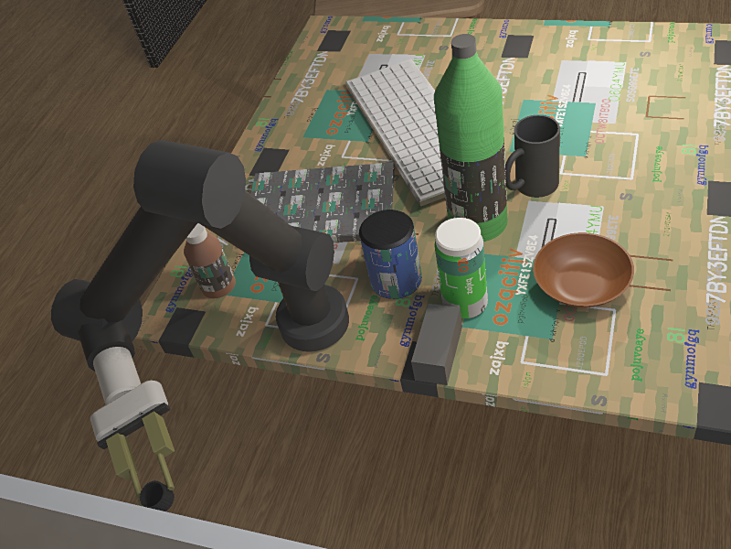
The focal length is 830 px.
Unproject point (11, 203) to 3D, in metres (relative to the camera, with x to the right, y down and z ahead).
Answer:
(-1.100, -0.220, 2.567)

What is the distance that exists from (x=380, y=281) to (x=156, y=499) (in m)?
0.417

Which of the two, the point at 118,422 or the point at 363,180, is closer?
the point at 118,422

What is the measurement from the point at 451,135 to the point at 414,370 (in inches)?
12.02

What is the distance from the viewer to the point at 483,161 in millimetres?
1095

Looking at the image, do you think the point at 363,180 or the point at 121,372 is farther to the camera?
the point at 363,180

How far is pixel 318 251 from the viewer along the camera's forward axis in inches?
40.18

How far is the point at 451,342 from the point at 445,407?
81.4cm

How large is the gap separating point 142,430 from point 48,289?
600mm

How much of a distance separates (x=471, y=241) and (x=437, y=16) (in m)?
1.205

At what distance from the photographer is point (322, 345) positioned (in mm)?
1111

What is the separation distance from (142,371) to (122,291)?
1.160 m

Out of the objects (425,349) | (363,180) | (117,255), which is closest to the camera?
(117,255)

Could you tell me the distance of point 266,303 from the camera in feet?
3.917

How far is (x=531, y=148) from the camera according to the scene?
118.1 centimetres

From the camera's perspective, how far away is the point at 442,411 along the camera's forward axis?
183.0 centimetres

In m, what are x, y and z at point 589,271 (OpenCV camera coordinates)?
(0.308, -0.004, 1.133)

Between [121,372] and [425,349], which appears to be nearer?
[121,372]

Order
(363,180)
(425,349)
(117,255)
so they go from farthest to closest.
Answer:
(363,180)
(425,349)
(117,255)

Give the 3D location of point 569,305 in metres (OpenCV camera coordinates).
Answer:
(0.265, 0.040, 1.072)

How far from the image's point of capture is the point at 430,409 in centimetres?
183.8

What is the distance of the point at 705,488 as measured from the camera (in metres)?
1.621

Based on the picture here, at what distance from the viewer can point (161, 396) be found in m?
0.939
